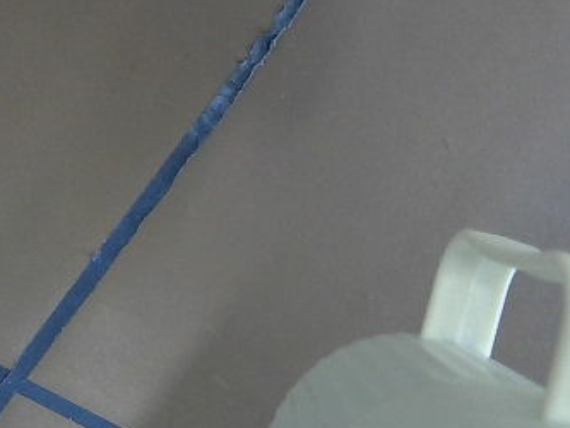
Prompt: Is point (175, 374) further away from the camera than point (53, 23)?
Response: Yes

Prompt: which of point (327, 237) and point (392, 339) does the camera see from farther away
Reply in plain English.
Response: Of point (327, 237) and point (392, 339), the more distant from the viewpoint is point (327, 237).

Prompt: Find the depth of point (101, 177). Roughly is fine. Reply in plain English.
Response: Point (101, 177) has a depth from the camera of 37 centimetres.

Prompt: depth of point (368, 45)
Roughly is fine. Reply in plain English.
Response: The range from the camera to point (368, 45) is 38 centimetres.

